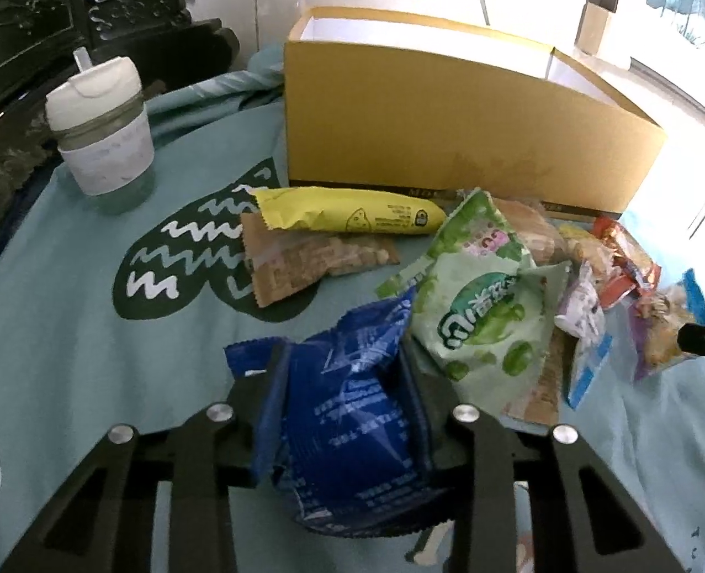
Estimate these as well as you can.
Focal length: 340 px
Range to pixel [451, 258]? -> 17.3cm.
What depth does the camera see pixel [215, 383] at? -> 15.8cm.
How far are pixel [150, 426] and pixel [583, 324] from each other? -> 23.4cm.
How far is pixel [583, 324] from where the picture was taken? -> 15.5cm.
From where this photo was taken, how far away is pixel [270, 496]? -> 12.8cm.
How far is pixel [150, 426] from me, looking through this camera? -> 13.9cm.
